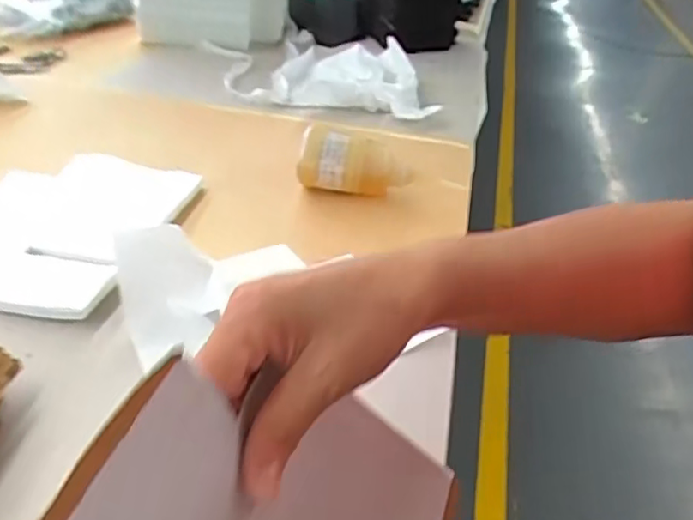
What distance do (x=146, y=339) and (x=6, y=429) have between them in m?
0.11

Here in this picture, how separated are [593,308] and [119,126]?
57.5 centimetres

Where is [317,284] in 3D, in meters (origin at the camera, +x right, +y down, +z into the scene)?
(-0.012, 0.011, 0.271)

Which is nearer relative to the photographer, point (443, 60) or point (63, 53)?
point (63, 53)

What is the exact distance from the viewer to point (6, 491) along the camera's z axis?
36.1 cm

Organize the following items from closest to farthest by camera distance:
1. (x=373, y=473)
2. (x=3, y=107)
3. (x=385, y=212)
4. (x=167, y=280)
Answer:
(x=373, y=473)
(x=167, y=280)
(x=385, y=212)
(x=3, y=107)

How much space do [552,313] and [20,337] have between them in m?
0.37

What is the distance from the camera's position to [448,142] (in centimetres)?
80.1

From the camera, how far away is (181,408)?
237 millimetres

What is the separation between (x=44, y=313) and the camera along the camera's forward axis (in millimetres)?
471

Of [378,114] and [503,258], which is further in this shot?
[378,114]

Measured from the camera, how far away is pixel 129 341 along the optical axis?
1.522 ft

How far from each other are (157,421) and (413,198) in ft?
1.61

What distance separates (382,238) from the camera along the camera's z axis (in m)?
0.73

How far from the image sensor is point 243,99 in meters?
0.86

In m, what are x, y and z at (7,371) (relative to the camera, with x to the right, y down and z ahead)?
(-0.215, 0.070, 0.399)

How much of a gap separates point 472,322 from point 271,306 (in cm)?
12.1

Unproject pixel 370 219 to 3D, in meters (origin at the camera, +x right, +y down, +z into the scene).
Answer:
(0.028, -0.046, 0.704)

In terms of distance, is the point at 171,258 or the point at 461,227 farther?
the point at 461,227

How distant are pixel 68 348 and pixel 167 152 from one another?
304mm

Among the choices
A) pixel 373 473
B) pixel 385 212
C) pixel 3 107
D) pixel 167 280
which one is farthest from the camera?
pixel 3 107

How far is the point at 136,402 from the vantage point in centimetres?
21.8

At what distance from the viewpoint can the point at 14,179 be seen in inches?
25.09
